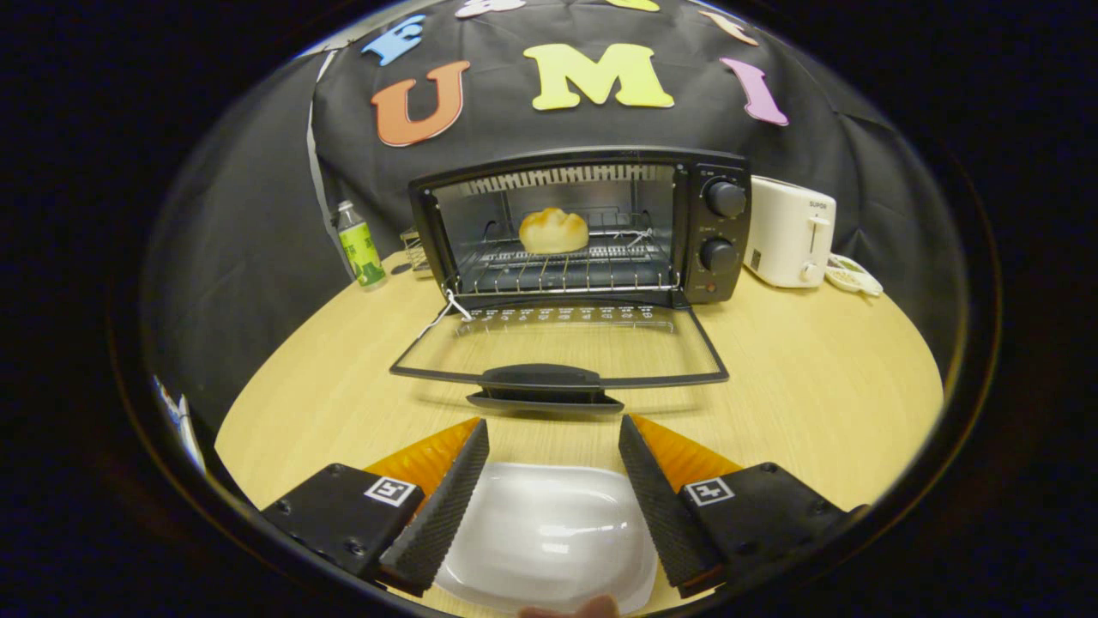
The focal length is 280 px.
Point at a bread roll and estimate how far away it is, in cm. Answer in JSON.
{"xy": [551, 230], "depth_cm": 26.4}
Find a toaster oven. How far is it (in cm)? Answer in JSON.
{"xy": [562, 327], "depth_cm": 28.2}
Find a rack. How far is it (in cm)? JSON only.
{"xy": [623, 260], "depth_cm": 33.2}
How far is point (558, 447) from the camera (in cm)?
16.5
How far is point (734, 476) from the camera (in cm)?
6.2
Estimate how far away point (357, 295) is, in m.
0.43
